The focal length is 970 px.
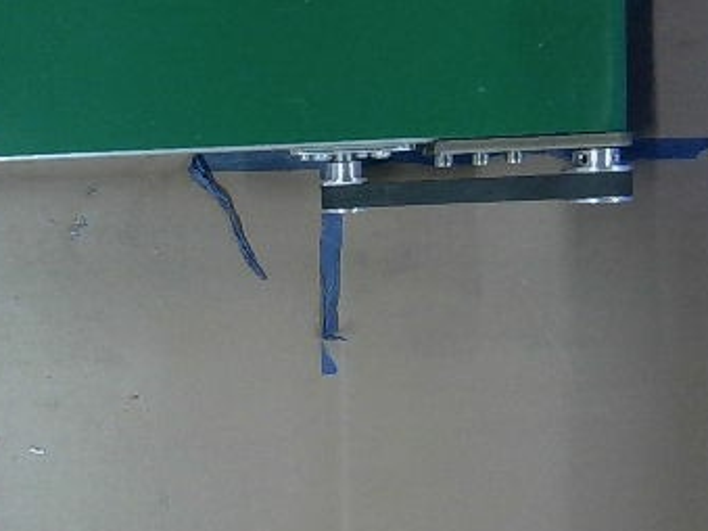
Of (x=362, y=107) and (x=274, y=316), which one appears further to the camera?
(x=274, y=316)

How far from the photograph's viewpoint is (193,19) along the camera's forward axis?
14.78 inches

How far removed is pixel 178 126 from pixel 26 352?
0.145 metres

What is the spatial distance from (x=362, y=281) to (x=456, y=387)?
0.069 metres

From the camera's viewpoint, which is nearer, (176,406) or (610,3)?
(610,3)

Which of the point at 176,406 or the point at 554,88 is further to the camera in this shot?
the point at 176,406

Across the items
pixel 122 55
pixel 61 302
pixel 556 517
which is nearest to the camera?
pixel 122 55

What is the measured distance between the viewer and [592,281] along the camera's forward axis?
0.473m

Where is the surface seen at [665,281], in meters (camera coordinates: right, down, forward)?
(0.148, 0.008, 0.478)

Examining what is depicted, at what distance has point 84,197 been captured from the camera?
1.452 ft

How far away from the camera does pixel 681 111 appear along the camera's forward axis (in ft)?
1.547

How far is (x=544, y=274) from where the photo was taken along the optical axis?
470 millimetres

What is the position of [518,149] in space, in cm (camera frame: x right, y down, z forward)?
(6.5, -4.6, 39.2)

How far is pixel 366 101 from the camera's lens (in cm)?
38.4

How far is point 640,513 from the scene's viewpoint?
1.594 ft

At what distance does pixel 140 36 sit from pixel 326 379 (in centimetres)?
18.2

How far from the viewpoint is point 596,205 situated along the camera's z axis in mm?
470

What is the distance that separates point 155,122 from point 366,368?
0.161m

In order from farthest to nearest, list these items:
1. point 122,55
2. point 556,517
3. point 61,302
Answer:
point 556,517
point 61,302
point 122,55

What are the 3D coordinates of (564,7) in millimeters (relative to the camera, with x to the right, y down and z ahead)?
(82, -100, 390)

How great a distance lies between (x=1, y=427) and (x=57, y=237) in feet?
0.310

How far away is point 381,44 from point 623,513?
261 mm

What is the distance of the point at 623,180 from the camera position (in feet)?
1.303
